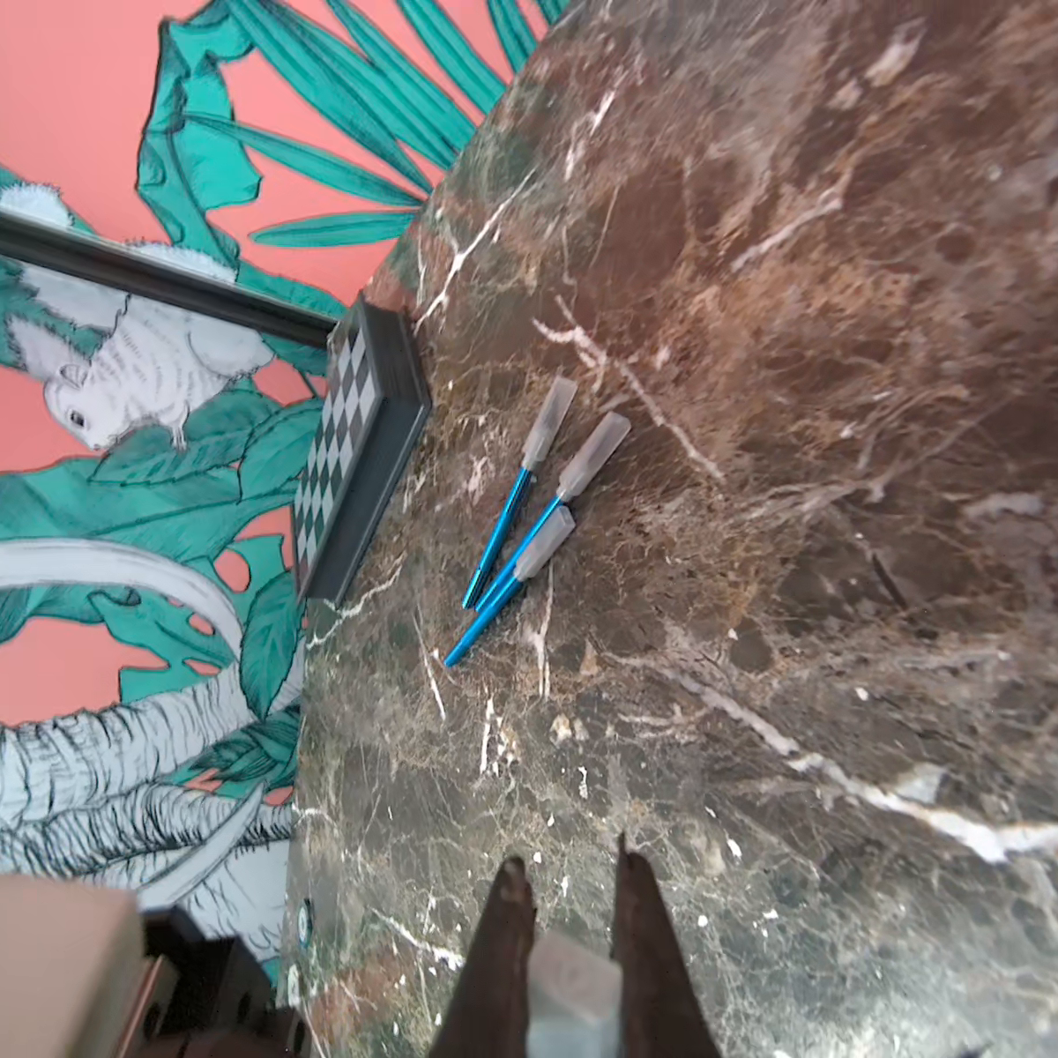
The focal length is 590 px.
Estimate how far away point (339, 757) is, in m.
0.535
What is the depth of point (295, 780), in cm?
64.3
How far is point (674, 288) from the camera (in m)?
0.244
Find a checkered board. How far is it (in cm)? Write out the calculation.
Location: (327, 459)
Edges: (331, 601), (393, 311)
Size in pixels = √((393 − 331)² + (601 − 311)²) = 297 px
Real size ≈ 25.4 cm
Distance from the camera = focal length × real size ÷ size in pixels = 590 × 25.4 ÷ 297 = 50.5 cm
